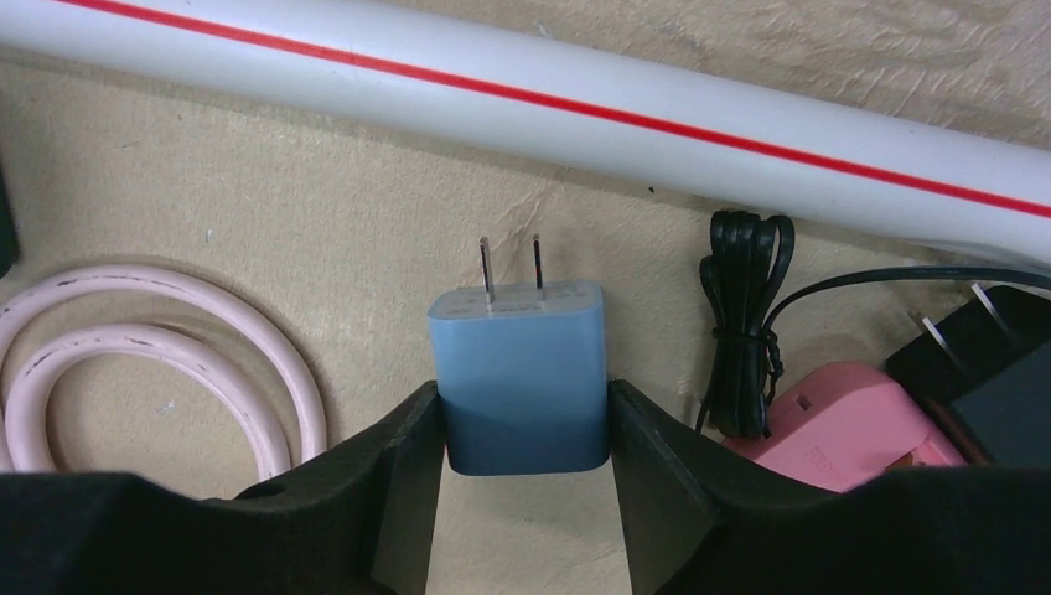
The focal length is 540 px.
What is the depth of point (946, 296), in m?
0.140
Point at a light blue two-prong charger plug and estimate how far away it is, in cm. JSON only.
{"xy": [516, 334], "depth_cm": 12.1}
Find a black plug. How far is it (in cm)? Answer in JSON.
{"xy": [972, 371], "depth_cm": 12.6}
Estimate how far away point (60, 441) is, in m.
0.169
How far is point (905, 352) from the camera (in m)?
0.143
